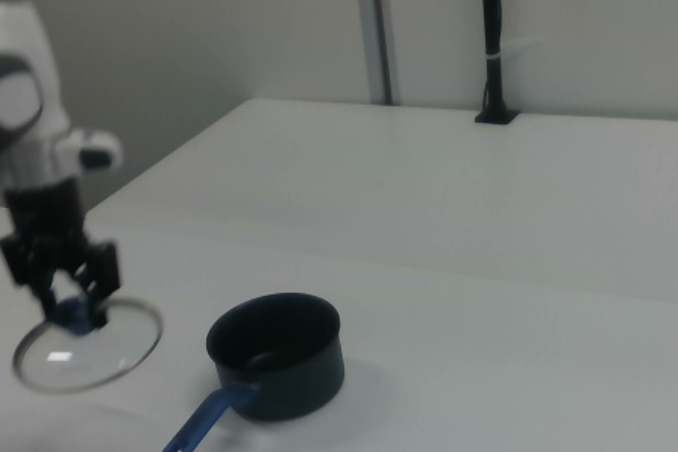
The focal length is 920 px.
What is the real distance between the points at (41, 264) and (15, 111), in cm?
21.5
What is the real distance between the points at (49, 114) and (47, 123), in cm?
0.9
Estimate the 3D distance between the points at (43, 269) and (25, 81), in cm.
23.7
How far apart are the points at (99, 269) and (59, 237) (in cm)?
5.5
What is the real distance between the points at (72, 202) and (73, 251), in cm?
5.2
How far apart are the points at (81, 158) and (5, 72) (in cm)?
13.4
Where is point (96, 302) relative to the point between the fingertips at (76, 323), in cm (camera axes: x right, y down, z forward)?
3.4, -2.4, -3.9
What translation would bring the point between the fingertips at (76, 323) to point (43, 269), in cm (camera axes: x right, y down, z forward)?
-2.6, -6.1, -3.6
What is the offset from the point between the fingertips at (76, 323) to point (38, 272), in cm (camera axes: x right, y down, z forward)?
-2.9, -5.7, -4.0
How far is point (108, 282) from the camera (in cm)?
100.7
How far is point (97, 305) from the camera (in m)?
1.011
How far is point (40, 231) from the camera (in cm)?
95.5
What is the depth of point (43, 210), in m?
0.946
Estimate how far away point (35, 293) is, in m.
1.034
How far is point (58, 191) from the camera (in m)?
0.949
